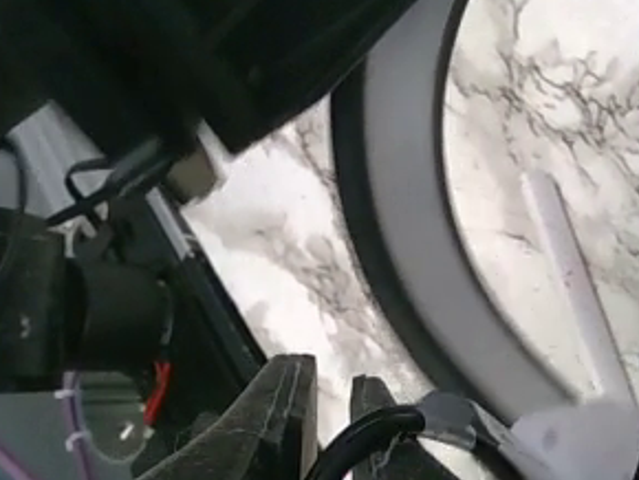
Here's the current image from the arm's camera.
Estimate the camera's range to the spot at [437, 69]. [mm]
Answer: 194
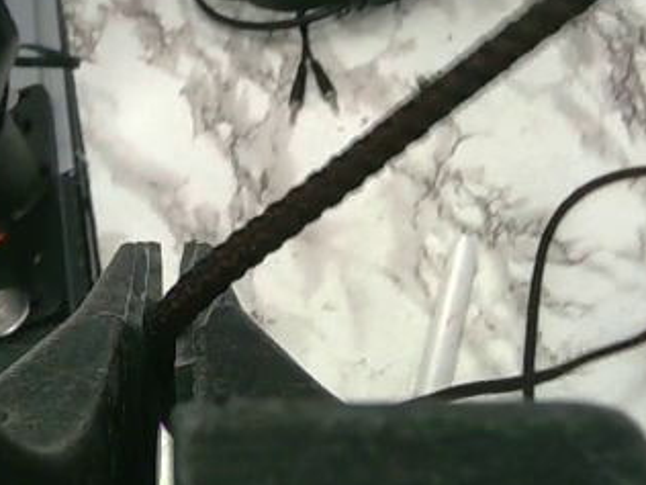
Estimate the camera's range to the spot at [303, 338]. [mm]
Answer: 393
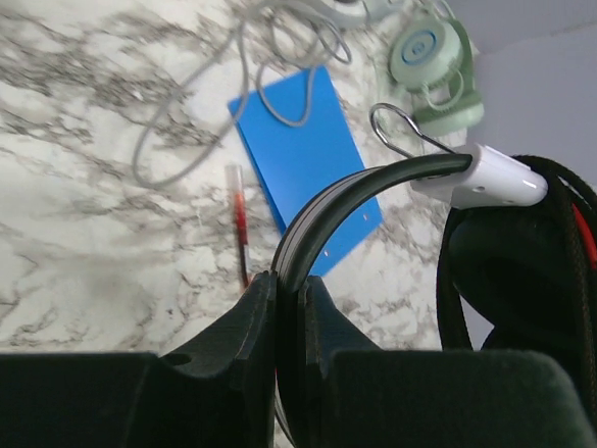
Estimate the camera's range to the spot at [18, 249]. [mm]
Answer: 293
